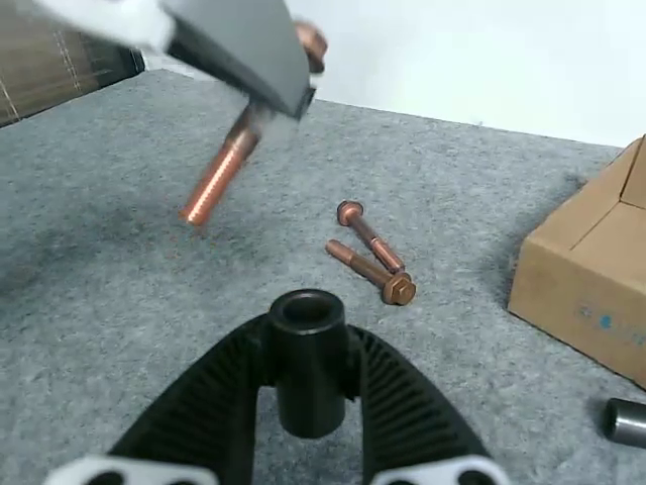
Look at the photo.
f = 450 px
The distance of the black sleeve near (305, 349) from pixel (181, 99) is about 0.55 m.
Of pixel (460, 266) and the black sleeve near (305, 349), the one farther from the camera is pixel (460, 266).
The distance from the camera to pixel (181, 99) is 0.58 m.
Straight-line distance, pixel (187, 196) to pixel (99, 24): 0.32 m.
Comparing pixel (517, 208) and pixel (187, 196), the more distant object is pixel (187, 196).
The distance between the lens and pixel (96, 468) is 0.07 m.
